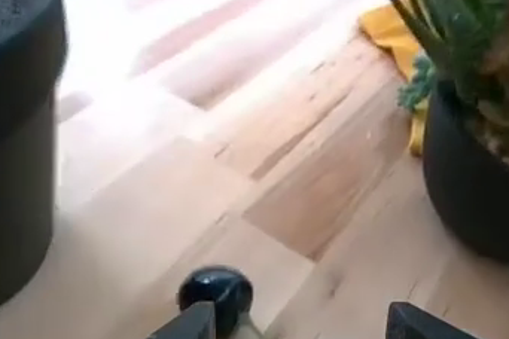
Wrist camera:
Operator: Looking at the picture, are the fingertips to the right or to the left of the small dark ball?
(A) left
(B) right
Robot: B
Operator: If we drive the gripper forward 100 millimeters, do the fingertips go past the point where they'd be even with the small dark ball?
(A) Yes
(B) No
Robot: A
